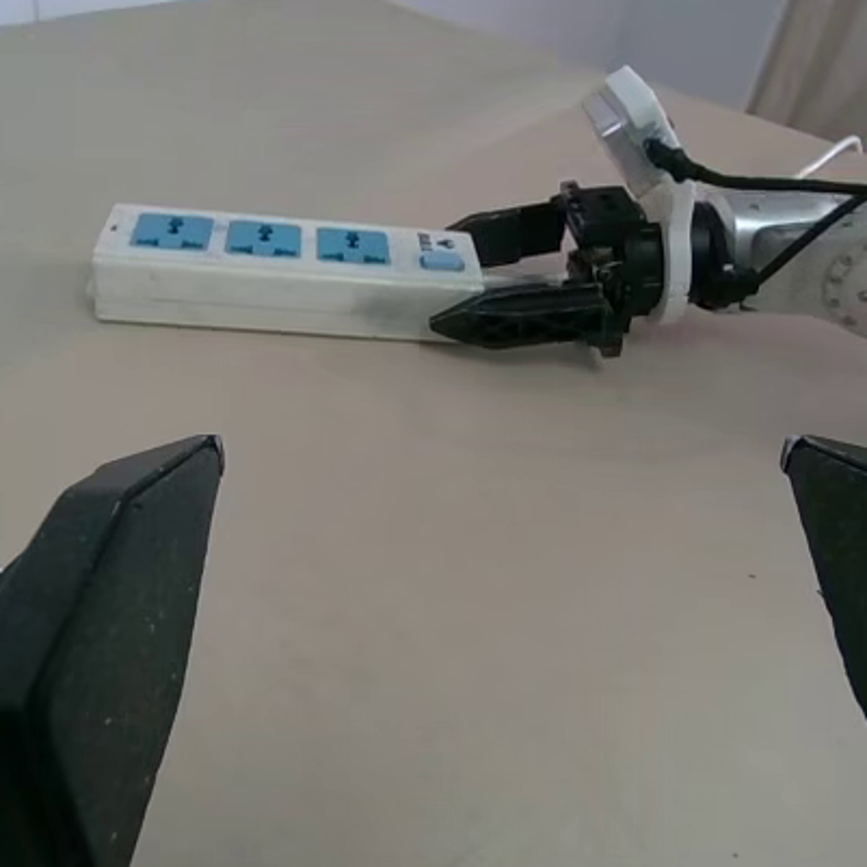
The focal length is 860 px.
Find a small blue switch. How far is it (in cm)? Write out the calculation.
Pixel: (156, 228)
Edges: (135, 228), (211, 234)
Apparent span = √((211 − 135)² + (234 − 228)²) = 76 px
Actual span ≈ 3.5 cm
Depth = focal length × actual span ÷ apparent span = 860 × 3.5 ÷ 76 = 39.6 cm
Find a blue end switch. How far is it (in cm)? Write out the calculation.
Pixel: (249, 236)
Edges: (228, 238), (299, 238)
Apparent span = 299 − 228 = 71 px
Actual span ≈ 3.3 cm
Depth = focal length × actual span ÷ apparent span = 860 × 3.3 ÷ 71 = 40.0 cm
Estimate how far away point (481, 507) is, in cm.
31.5
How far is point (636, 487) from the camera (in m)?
0.333
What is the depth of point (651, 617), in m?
0.281
